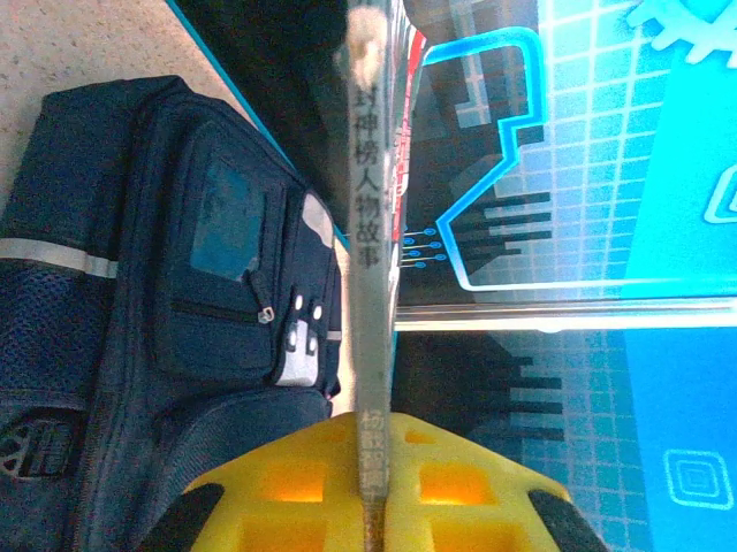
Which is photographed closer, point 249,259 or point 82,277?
point 82,277

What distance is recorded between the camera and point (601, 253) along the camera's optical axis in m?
0.667

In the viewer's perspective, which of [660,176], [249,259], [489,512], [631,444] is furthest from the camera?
[631,444]

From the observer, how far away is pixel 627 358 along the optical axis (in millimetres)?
755

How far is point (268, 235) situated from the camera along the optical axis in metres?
0.362

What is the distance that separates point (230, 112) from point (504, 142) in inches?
12.30

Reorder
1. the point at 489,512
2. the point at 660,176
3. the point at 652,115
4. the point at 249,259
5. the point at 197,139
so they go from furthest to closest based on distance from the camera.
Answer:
1. the point at 660,176
2. the point at 652,115
3. the point at 249,259
4. the point at 197,139
5. the point at 489,512

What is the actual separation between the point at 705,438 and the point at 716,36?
1.867ft

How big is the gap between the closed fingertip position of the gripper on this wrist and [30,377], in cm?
21.2

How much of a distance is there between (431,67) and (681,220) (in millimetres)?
396

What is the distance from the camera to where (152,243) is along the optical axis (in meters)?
0.258

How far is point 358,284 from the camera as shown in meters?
0.061

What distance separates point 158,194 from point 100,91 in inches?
2.65

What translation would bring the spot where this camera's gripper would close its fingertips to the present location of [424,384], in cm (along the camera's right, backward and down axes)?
(10.6, -76.5, 17.5)

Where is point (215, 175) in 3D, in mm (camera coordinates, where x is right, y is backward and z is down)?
(-102, -300, -67)

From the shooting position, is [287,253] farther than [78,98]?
Yes

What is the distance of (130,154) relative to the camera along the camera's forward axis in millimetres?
261

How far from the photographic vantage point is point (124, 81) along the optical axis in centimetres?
26.9

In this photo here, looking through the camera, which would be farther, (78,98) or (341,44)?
(341,44)

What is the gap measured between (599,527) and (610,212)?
46.4cm

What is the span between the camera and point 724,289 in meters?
0.697

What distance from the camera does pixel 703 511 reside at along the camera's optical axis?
2.037 ft

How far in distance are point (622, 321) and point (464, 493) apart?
0.816 m

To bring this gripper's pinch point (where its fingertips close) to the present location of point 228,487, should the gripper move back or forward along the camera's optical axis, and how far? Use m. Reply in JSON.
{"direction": "back", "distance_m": 0.030}

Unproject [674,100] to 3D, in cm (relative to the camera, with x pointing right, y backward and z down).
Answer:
(29.7, -43.0, -17.0)

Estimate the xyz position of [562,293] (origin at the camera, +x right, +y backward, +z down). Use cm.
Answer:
(34.1, -78.6, 3.2)

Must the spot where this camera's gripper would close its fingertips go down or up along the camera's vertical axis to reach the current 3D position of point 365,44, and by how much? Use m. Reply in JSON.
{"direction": "up", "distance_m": 0.064}
